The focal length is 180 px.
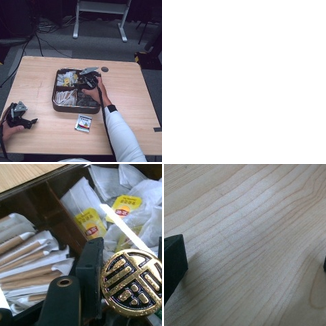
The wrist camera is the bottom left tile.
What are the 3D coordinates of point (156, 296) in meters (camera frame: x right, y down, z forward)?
(0.033, 0.023, 0.075)

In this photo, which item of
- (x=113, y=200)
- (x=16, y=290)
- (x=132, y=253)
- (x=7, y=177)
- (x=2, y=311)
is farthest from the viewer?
(x=7, y=177)

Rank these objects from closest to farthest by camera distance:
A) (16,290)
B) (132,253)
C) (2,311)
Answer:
(2,311), (132,253), (16,290)

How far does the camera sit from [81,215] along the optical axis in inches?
6.80

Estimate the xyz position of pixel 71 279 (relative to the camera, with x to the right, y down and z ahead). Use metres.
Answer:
(-0.003, 0.013, 0.072)

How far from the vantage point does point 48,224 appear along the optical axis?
20.7 cm

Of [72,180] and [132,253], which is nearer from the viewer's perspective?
[132,253]

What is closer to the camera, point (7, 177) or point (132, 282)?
point (132, 282)

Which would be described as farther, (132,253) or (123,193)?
(123,193)

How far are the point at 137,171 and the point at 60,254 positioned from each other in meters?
0.130

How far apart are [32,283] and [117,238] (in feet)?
0.236

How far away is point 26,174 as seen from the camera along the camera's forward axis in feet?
0.902

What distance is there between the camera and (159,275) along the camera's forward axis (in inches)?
3.13

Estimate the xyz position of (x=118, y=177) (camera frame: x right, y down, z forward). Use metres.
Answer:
(0.040, -0.072, 0.184)

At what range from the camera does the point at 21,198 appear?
17.5 cm

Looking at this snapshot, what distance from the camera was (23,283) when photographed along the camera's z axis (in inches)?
5.45

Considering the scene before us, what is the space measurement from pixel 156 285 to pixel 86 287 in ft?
0.105

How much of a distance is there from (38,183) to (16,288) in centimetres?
9.4

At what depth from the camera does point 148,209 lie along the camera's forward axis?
141mm

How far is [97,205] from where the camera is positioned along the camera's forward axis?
0.168 metres

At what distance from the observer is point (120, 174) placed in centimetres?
18.4

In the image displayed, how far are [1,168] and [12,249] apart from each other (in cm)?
18.2

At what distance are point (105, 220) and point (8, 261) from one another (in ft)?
0.290
